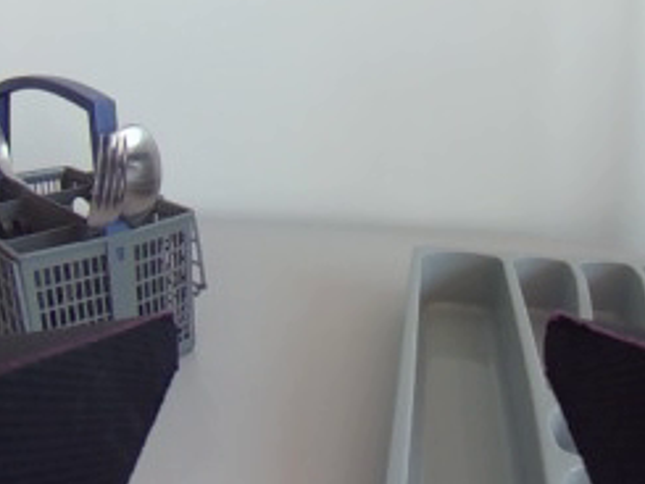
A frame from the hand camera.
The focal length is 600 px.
Question: So is the spot at pixel (240, 143) further from the camera than 20 inches, would you say?
Answer: yes

Question: So is the spot at pixel (209, 435) further from the camera than 30 inches, would you say?
Answer: no

Question: So is the spot at pixel (459, 69) further from the camera than 12 inches, would you say?
Answer: yes

Question: So is the spot at pixel (67, 406) further from the camera than 6 inches, would you say?
Answer: no

